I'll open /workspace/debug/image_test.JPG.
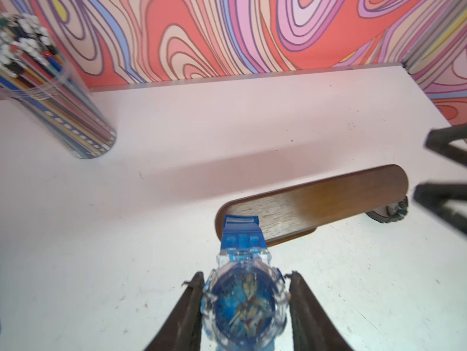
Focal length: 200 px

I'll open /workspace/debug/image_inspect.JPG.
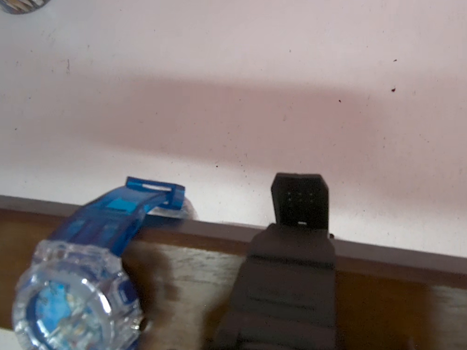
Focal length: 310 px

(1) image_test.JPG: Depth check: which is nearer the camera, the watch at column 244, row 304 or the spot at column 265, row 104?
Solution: the watch at column 244, row 304
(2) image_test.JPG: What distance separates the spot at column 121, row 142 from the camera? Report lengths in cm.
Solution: 39.7 centimetres
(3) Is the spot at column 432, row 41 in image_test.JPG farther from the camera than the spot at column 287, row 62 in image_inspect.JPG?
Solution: yep
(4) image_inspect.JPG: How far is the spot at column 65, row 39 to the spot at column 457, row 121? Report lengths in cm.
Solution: 39.0 centimetres
